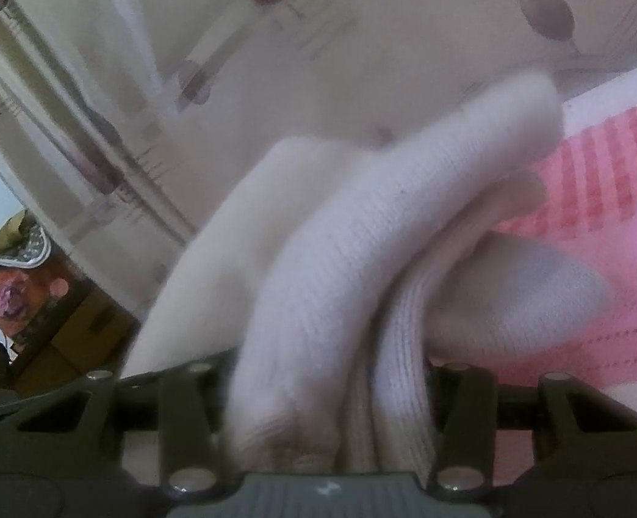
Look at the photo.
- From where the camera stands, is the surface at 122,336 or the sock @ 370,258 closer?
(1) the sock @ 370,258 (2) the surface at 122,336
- (1)
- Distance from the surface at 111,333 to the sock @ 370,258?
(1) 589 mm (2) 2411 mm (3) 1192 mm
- (3)
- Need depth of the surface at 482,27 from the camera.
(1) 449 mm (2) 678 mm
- (1)
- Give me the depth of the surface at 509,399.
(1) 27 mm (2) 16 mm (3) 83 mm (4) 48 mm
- (3)
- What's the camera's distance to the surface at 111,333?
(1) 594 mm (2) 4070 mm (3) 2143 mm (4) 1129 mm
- (4)
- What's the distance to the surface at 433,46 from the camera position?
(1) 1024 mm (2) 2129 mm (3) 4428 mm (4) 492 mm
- (4)
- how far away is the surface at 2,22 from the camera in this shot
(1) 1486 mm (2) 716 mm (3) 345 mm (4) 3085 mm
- (2)
